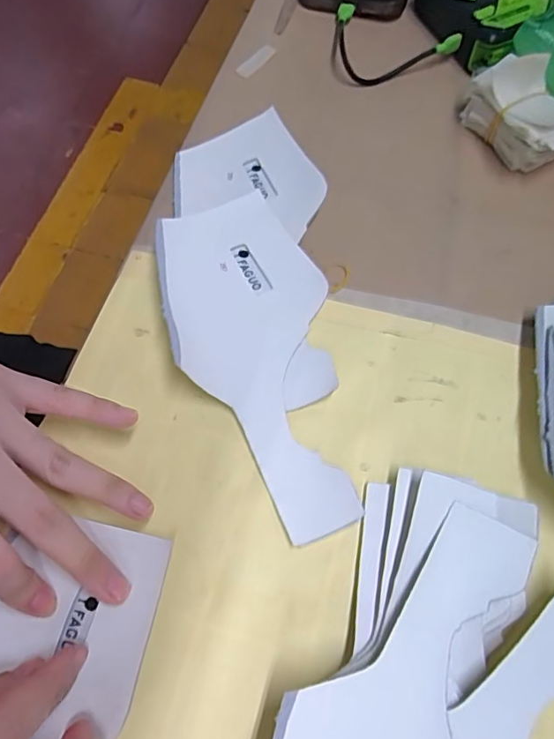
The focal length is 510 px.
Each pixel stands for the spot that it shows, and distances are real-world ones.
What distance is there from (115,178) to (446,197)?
1.161m

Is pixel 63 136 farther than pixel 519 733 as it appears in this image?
Yes

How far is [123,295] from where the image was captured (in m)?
0.295

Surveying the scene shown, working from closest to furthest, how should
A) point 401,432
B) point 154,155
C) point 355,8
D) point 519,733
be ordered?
1. point 519,733
2. point 401,432
3. point 355,8
4. point 154,155

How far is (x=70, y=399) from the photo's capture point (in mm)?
231

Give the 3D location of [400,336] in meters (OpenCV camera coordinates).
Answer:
(0.066, -0.017, 0.281)

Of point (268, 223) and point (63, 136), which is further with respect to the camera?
point (63, 136)

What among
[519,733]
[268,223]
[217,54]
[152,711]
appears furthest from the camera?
[217,54]

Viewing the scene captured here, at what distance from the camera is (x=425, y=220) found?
315 mm

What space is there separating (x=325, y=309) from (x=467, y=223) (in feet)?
0.344

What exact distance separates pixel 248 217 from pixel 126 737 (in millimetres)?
267

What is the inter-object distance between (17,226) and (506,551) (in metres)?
1.415

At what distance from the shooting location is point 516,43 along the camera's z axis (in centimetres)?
33.5

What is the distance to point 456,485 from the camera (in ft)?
0.738

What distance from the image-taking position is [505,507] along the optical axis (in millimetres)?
222

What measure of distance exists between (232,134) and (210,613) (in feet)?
0.931

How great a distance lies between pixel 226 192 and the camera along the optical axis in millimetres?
319

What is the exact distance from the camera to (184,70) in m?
1.485

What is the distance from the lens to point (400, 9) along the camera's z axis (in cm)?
38.4

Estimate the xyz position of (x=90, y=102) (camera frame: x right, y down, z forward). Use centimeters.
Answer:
(-53.3, -75.4, 145.5)

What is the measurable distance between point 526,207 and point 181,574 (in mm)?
287

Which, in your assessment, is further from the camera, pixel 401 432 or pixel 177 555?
pixel 401 432

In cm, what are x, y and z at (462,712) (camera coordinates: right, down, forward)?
(6.8, 12.6, 18.5)
